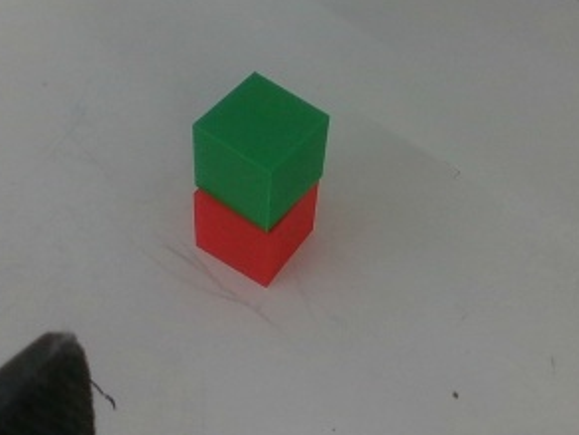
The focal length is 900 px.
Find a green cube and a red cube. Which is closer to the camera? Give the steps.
Green cube: pixel (260, 138), depth ≈ 44.2 cm
Red cube: pixel (254, 251), depth ≈ 49.8 cm
Comparison: 44.2 < 49.8
Answer: green cube
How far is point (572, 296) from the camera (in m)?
0.541
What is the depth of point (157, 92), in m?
0.610
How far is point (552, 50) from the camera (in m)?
0.678
